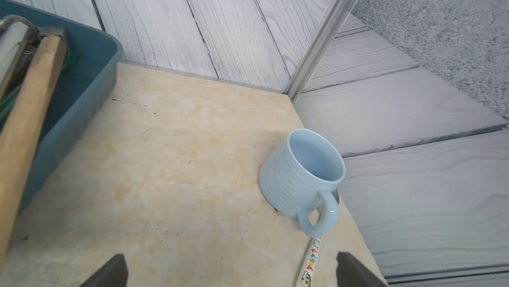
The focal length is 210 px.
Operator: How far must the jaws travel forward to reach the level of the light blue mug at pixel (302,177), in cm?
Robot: about 15.5 centimetres
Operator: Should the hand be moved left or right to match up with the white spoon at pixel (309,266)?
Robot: right
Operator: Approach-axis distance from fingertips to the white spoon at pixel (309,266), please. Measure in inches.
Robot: about 4.2 inches
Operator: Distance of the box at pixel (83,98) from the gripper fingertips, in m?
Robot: about 0.237 metres
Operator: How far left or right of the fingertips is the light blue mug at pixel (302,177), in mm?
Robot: right 84 millimetres
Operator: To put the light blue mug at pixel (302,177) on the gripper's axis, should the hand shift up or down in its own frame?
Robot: down
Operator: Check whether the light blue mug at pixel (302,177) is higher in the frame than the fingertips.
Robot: yes
